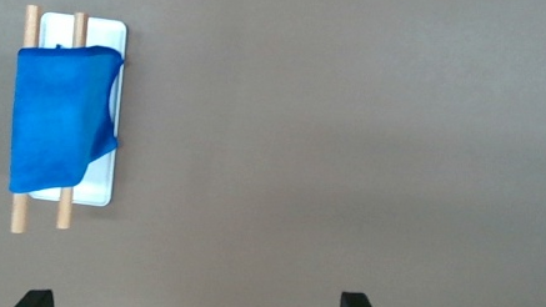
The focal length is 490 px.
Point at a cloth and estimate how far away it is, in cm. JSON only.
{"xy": [64, 132], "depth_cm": 52.0}
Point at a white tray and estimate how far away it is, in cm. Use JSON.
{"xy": [94, 190], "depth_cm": 64.3}
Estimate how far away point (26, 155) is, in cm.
50.5
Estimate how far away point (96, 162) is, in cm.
63.8
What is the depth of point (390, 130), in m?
0.648
